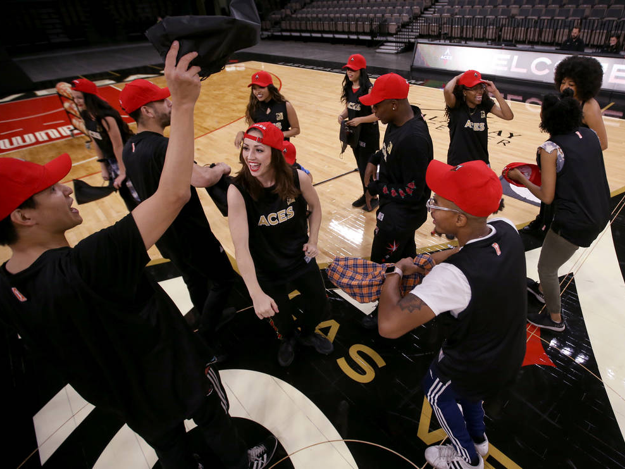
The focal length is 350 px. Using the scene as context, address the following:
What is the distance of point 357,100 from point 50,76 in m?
16.0

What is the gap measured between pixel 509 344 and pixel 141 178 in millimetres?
2317

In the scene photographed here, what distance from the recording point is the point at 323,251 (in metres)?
3.97

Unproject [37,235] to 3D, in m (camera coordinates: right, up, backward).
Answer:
(-0.93, 0.00, -1.16)

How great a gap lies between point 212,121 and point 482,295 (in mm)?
8137

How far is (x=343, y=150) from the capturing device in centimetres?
433

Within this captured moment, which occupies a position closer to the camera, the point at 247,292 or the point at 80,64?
the point at 247,292

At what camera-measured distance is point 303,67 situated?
1296cm

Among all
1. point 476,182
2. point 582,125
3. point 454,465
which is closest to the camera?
point 476,182

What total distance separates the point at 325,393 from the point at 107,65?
1833 cm

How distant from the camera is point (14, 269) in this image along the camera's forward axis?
115cm

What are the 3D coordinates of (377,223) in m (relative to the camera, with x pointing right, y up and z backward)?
(0.52, 0.09, -2.79)

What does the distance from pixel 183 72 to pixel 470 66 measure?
1077 centimetres

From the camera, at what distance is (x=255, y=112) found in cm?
402

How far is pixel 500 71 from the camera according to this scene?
912 centimetres

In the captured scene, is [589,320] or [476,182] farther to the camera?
[589,320]

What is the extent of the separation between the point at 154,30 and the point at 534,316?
322cm

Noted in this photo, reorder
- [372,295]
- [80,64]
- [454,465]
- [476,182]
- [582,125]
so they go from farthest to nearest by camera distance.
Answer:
[80,64] → [582,125] → [454,465] → [372,295] → [476,182]

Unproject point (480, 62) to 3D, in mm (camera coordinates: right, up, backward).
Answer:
(4534, 4650, -9425)

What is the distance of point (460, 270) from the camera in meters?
1.37

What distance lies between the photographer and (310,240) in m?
2.37

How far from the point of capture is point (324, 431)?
90.0 inches

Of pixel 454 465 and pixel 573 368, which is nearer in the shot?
pixel 454 465
